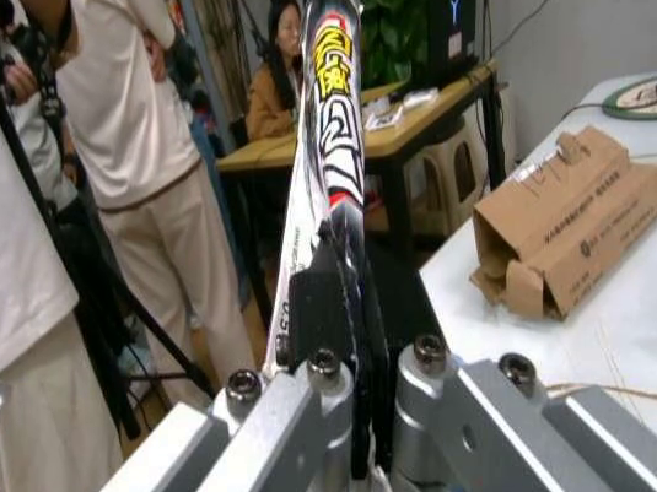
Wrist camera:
est. distance the long printed wrapper @ [332, 141] to the crushed cardboard box @ [564, 220] - 13.7 inches
sensor-to-long printed wrapper @ [332, 141] distance - 5.4 inches
camera depth of pixel [181, 184] - 47.5 inches
pixel [633, 207] range from camera - 16.4 inches
